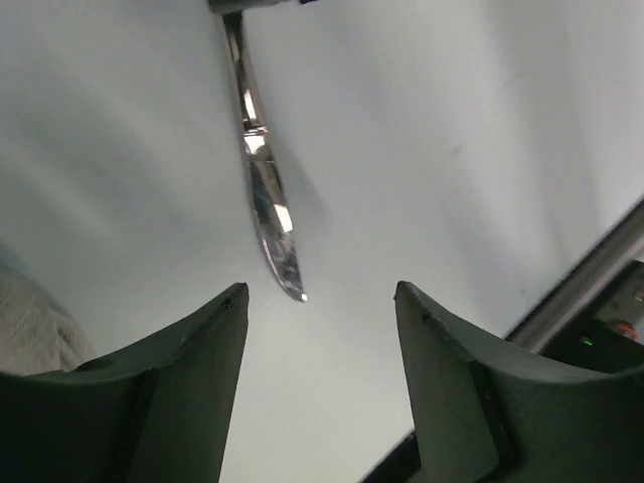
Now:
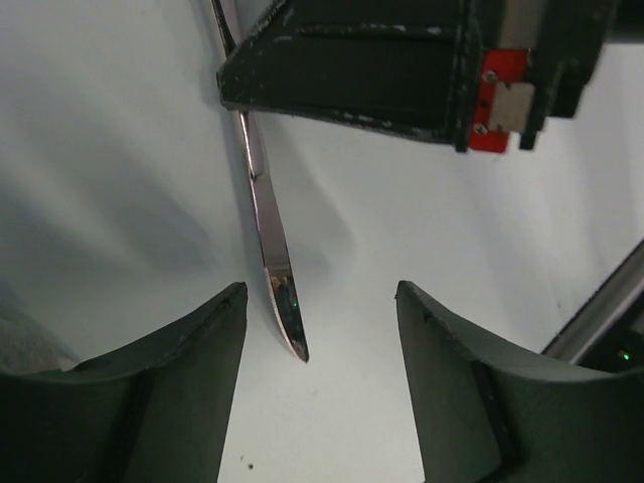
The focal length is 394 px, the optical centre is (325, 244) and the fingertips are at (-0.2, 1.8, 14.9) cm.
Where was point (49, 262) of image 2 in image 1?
[47, 229]
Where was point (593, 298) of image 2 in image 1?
[559, 288]
